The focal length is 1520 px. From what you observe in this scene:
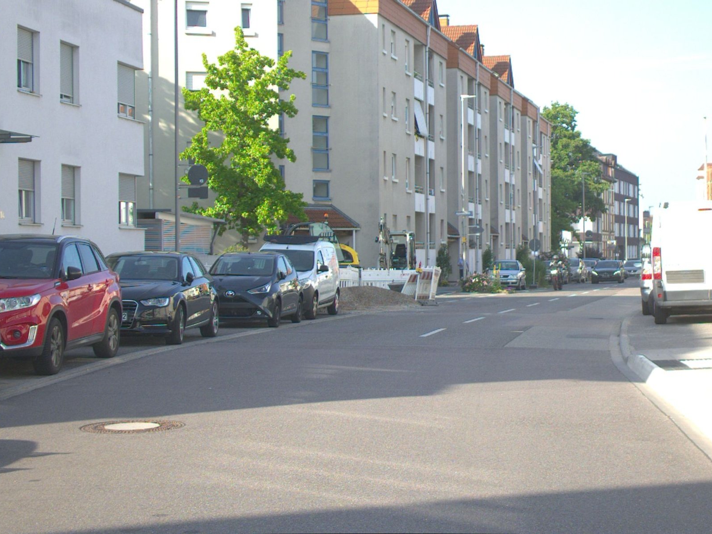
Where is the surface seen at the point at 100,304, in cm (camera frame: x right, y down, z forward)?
(-314, 45, 1878)

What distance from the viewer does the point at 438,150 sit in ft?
249

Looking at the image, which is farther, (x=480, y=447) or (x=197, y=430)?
(x=197, y=430)

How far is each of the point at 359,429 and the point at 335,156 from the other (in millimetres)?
55087

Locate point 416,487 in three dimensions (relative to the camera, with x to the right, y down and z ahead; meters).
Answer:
(0.37, 1.35, 9.44)

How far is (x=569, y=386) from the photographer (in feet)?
53.1

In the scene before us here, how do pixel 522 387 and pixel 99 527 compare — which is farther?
pixel 522 387

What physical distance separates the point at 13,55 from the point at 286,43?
103ft

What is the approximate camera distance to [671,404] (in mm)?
14641

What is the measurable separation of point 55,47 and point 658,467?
81.6 ft

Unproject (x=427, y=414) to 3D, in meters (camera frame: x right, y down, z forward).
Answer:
(0.62, 1.27, 13.19)

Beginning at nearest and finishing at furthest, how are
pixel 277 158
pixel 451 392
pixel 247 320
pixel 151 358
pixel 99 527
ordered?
pixel 99 527, pixel 451 392, pixel 151 358, pixel 247 320, pixel 277 158

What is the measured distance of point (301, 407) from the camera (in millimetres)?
13848

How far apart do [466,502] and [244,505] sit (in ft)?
4.17

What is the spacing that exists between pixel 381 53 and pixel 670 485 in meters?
57.6

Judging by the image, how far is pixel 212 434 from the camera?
12.0 m

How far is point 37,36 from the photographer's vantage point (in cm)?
3230

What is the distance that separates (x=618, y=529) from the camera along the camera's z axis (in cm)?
810

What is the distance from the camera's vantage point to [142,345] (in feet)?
75.3

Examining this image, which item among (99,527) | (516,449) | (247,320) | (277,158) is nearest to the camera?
(99,527)

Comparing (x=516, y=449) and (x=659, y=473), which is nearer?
(x=659, y=473)

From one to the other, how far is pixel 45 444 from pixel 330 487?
3.15 meters

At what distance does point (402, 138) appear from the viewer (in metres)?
68.4
